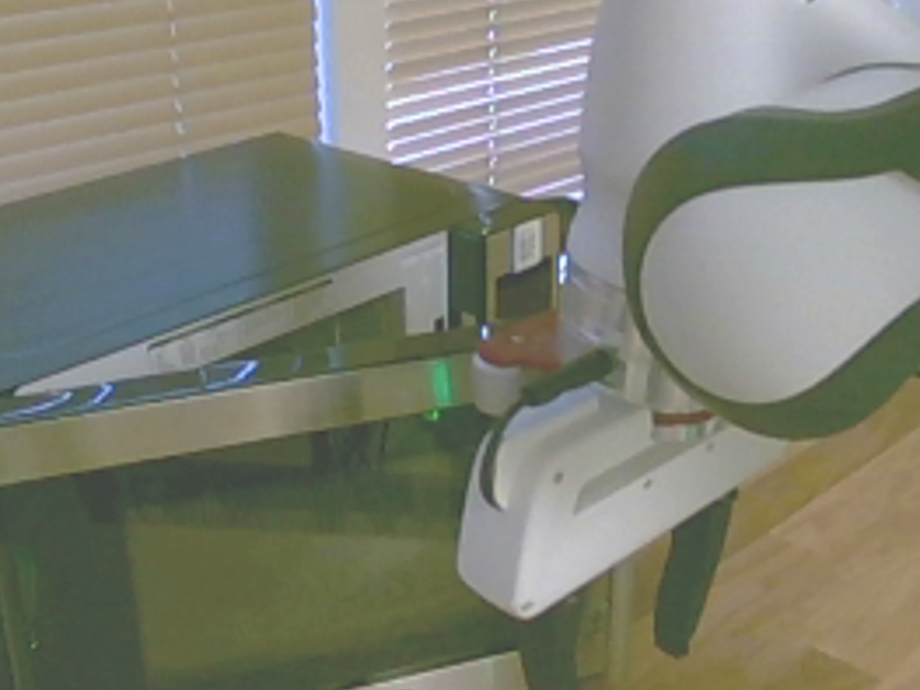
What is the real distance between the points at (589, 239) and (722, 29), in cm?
9.8
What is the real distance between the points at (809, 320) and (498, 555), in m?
0.190
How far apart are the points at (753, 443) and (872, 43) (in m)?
0.218
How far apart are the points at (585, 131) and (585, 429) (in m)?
0.112
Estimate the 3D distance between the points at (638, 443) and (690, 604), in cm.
14.1
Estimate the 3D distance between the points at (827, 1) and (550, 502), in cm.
20.3
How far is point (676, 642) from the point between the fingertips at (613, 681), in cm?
4.0
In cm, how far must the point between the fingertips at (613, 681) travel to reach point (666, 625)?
4.1
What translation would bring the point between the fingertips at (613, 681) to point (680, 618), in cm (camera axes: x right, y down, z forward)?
3.3, -2.8, 1.2
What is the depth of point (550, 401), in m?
0.531
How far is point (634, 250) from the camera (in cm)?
42.8
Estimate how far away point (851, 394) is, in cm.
39.5
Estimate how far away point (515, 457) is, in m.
0.522
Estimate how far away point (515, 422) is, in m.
0.517
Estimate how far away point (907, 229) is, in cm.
36.9
